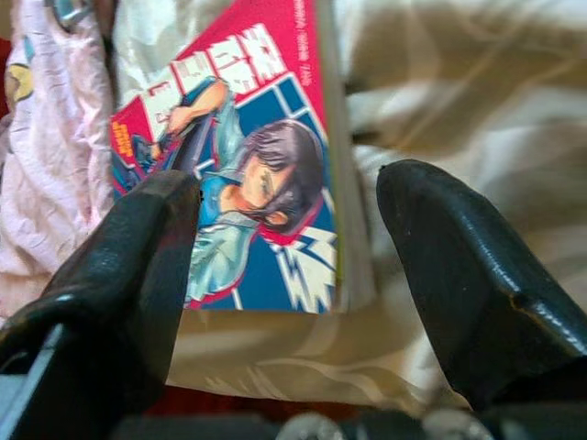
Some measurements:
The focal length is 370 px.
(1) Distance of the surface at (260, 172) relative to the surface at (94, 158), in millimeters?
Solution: About 196 millimeters
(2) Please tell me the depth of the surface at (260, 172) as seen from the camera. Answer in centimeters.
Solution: About 15.7 centimeters
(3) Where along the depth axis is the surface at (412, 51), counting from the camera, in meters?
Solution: About 0.115 meters
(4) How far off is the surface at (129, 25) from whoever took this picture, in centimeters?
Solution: About 28.5 centimeters
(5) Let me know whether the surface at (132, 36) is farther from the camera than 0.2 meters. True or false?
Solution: True
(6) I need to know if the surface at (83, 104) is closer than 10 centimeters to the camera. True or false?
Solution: False
